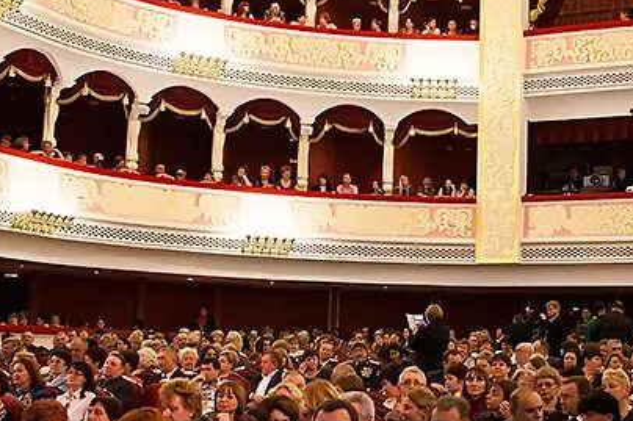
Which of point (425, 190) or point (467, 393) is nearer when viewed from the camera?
point (467, 393)

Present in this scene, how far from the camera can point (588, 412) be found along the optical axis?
481 centimetres

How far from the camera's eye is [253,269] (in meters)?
18.2

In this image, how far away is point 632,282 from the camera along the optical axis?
665 inches

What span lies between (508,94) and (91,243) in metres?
7.31

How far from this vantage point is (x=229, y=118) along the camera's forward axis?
66.4 ft

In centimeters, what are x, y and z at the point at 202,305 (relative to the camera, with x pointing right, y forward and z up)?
(-194, 1917, -165)

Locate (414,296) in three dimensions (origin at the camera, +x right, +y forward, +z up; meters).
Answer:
(1.77, 19.55, -1.55)

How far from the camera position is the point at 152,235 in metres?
17.2

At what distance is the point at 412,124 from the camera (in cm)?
1995

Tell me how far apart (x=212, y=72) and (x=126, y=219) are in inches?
124

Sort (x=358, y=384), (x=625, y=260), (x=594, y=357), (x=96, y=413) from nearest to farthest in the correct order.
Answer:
(x=96, y=413) → (x=358, y=384) → (x=594, y=357) → (x=625, y=260)

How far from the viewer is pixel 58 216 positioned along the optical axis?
15.7m

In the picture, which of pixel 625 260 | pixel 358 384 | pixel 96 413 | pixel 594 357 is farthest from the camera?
pixel 625 260

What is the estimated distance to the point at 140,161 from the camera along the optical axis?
20.3 meters

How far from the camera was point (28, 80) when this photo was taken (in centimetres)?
1768

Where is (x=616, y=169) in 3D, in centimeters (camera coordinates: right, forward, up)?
(544, 1932, 74)

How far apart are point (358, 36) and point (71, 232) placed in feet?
20.6

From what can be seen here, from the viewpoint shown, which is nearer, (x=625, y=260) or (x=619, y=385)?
(x=619, y=385)

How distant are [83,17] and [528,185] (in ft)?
27.1

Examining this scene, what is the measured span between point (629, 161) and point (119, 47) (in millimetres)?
9227

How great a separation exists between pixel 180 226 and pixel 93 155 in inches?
112

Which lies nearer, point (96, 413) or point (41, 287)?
point (96, 413)
